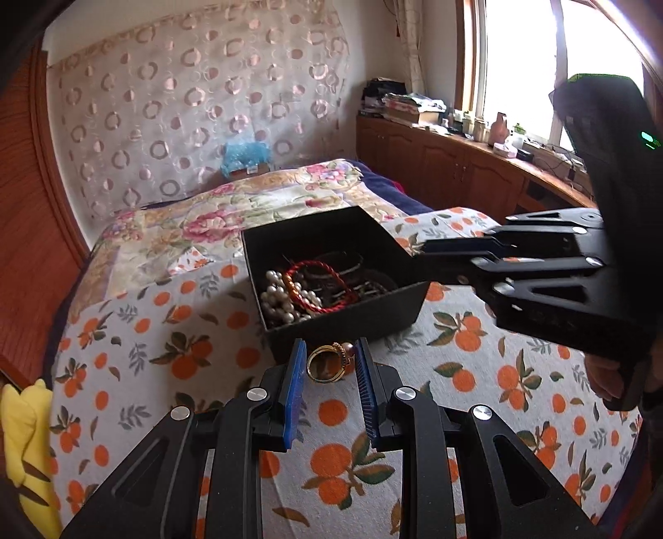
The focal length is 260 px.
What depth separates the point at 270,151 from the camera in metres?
1.712

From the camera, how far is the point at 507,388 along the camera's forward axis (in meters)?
0.168

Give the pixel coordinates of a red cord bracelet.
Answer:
(319, 285)

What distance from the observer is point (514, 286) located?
0.286 ft

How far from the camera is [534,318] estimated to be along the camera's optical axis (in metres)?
0.071

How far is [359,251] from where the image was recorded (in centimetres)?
27.3

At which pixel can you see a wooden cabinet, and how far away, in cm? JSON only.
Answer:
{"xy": [456, 165], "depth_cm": 125.3}

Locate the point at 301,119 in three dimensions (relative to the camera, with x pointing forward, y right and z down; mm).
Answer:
(1698, -236, -1273)

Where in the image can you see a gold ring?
(325, 364)

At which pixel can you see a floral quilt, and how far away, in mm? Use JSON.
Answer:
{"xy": [248, 207], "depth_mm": 1028}

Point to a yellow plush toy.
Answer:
(25, 447)

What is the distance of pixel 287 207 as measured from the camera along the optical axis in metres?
0.996

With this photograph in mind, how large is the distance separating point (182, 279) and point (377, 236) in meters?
0.226

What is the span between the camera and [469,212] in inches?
15.23

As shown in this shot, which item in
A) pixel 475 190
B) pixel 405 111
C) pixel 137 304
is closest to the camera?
pixel 137 304

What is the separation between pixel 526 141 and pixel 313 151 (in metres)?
1.619

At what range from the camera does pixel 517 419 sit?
0.477 feet

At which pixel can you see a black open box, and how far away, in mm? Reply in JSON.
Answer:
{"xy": [397, 299], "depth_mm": 179}

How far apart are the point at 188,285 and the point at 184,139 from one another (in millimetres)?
1784

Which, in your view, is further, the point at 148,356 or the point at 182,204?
the point at 182,204

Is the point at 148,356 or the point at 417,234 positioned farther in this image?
the point at 417,234

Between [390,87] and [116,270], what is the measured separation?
7.029 feet

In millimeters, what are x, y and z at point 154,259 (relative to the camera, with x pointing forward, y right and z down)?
(774, -649, -84)
